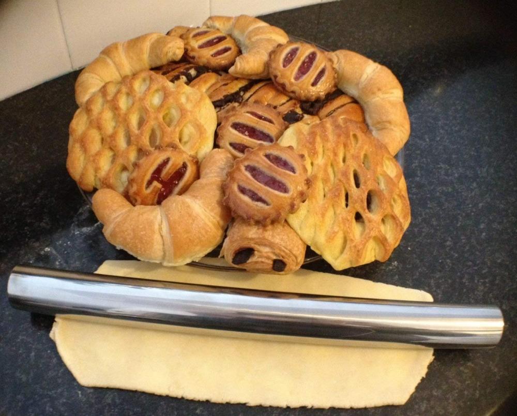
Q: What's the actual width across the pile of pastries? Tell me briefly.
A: roughly 11.9 inches
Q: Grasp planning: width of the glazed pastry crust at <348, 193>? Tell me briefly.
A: About 5.1 inches across.
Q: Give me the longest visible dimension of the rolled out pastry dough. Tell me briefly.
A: About 12.6 inches.
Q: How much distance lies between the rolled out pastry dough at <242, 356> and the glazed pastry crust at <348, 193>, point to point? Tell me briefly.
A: It comes to 6.6 inches.
